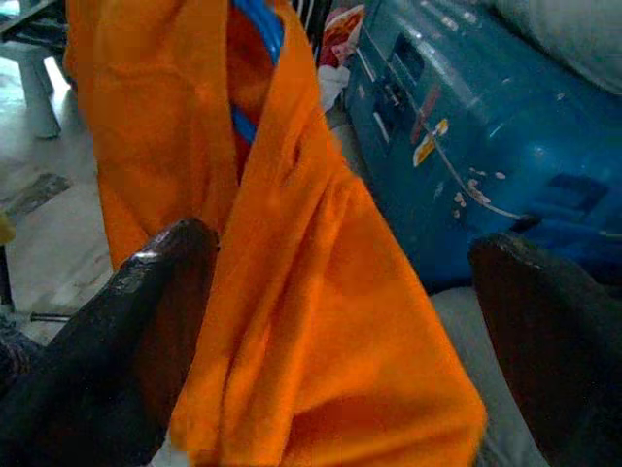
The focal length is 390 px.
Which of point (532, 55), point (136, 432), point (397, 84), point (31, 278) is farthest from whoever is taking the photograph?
point (31, 278)

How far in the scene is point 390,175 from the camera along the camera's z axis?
1.693 ft

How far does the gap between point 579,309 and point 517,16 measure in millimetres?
545

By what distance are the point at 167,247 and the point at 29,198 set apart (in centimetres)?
110.4

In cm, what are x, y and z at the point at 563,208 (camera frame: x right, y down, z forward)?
(21.9, -1.8, 34.0)

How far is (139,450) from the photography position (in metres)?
0.07

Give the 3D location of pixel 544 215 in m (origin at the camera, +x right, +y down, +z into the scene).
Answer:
(0.205, -0.012, 0.344)

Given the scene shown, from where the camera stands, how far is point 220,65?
0.463 feet

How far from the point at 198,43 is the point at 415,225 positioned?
347 millimetres

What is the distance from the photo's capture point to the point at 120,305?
63 millimetres

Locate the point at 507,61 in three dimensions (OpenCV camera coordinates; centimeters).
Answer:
(19.3, -16.3, 38.4)

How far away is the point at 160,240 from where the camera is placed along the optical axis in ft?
0.26

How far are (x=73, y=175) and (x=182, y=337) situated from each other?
114.1 centimetres

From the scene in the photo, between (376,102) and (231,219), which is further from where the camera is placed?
(376,102)

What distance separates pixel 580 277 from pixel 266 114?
9.9 centimetres

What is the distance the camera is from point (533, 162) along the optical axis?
0.32 meters

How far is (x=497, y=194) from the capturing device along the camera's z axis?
1.124 feet

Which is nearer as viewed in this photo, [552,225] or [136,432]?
[136,432]

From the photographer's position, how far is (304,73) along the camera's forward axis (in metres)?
0.14

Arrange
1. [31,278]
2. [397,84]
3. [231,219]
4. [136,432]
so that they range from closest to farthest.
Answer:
[136,432] < [231,219] < [397,84] < [31,278]

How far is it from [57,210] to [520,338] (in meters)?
1.09

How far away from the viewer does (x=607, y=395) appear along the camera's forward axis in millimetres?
59

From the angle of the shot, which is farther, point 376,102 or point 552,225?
point 376,102
